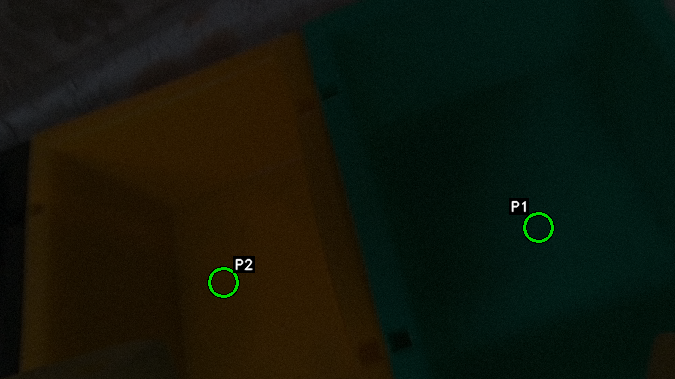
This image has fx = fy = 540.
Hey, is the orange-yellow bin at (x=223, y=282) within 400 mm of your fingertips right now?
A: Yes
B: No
A

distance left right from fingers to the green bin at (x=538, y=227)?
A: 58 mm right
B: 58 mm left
A

